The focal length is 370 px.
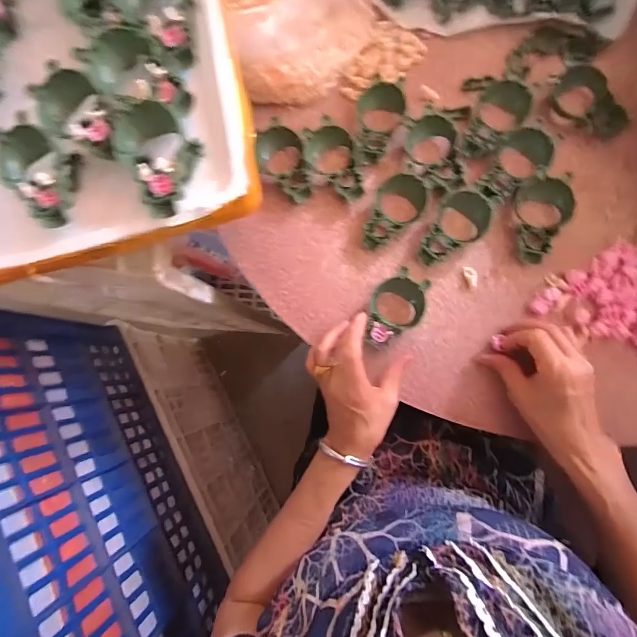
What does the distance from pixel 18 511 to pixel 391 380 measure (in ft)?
1.502

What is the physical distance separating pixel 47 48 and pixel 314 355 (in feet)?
1.438

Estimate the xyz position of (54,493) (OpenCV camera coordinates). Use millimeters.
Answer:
(-354, 234, 489)

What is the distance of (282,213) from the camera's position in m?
0.453

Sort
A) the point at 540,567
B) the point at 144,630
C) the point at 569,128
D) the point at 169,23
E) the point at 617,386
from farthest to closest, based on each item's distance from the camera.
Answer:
the point at 144,630 > the point at 569,128 > the point at 617,386 > the point at 169,23 > the point at 540,567

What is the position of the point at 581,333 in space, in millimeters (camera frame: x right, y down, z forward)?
(291, 17, 405)

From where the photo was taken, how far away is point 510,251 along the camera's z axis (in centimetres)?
42.7

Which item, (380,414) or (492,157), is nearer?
(380,414)

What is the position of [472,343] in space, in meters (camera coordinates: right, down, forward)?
(0.175, 0.029, 0.415)

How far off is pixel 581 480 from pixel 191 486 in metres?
0.670

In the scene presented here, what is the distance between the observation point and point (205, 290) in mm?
462

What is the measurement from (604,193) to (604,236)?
2.22 inches

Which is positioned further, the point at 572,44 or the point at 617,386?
the point at 572,44

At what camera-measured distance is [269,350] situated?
115.6 centimetres

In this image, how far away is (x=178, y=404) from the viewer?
0.885 m

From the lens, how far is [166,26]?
329 mm

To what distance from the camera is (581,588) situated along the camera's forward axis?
24.5 cm

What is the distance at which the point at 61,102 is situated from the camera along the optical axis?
1.104 ft

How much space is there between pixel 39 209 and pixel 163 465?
1.900 ft

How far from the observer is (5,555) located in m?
0.388

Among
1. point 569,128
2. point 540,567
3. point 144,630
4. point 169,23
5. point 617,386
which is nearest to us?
point 540,567

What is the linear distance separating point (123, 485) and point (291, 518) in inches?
14.05
